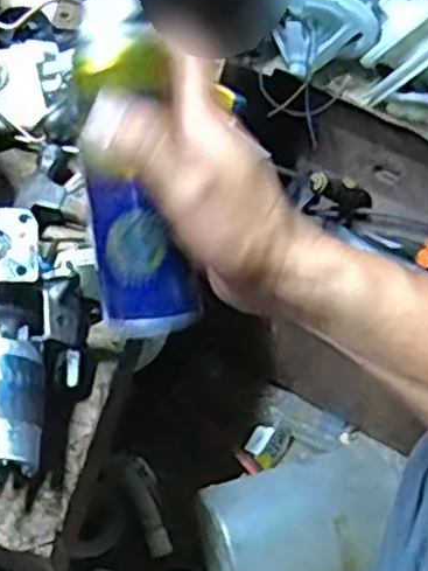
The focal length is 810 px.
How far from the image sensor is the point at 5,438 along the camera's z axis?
49.2cm

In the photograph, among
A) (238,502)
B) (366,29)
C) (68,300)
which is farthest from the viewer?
(366,29)

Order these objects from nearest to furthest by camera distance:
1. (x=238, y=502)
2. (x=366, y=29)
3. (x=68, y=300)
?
(x=68, y=300) < (x=238, y=502) < (x=366, y=29)

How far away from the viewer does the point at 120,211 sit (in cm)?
39.8

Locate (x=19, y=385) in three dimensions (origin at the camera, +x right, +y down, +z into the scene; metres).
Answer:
(-0.126, 0.065, 0.512)

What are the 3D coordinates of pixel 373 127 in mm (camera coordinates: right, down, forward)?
(176, -174, 943)

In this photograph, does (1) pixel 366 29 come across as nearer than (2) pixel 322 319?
No

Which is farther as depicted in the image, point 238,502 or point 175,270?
point 238,502

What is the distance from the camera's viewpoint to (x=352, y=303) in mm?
383

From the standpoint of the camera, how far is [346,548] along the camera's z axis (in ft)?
2.469

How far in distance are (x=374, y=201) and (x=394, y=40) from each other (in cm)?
17.9

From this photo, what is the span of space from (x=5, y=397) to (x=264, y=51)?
25.84 inches

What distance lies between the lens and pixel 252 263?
37.6 cm

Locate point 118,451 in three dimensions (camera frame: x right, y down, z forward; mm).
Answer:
(-103, 180, 861)

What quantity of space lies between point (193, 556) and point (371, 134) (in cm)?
50.7

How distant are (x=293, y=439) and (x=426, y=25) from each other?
0.477m

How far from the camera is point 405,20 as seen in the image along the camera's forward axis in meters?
0.951

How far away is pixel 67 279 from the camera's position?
20.22 inches

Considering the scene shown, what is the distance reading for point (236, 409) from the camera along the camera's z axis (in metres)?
0.977

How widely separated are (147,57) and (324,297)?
5.57 inches

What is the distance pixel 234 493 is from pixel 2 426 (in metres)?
0.346

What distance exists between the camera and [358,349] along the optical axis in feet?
1.297

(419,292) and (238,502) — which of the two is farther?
(238,502)
